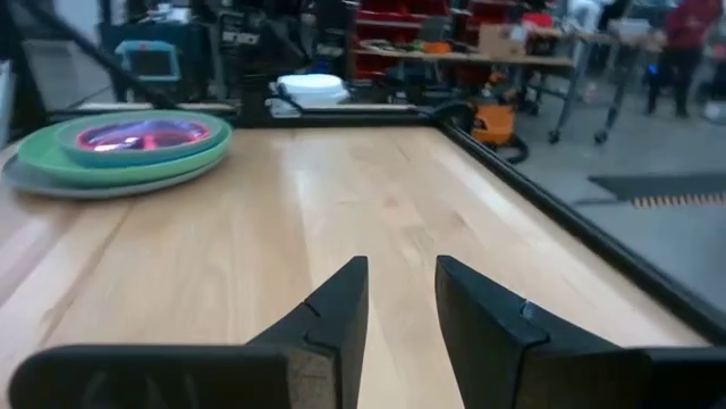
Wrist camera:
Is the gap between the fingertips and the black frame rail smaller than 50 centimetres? Yep
